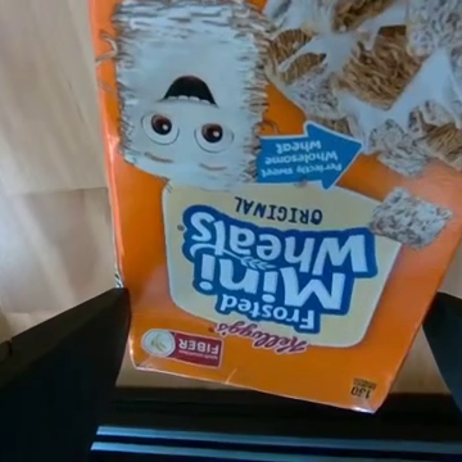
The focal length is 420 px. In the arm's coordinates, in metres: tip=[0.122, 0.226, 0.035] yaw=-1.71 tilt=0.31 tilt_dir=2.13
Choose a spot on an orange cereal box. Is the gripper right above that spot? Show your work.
Orange cereal box: pixel (309, 116)
Spot straight below the gripper: (279, 307)
Offset right in the picture ≈ 0.005 m
Offset up in the picture ≈ 0.053 m
Picture right, in the arm's axes = (cos(yaw), sin(yaw)) = (cos(-1.71), sin(-1.71)) = (-0.139, -0.990)
Picture up, in the arm's axes = (-sin(yaw), cos(yaw)) = (0.990, -0.139)
Move = offset right × picture right + offset up × picture up = 0.005 × (-0.139, -0.990) + 0.053 × (0.990, -0.139) = (0.052, -0.012) m
Target = tip + move = (0.122, 0.226) + (0.052, -0.012) = (0.174, 0.214) m
Length of the move = √(0.052² + (-0.012)²) = 0.053 m
Lined up (within 0.02 m)? 0.053 ≥ 0.02, so no
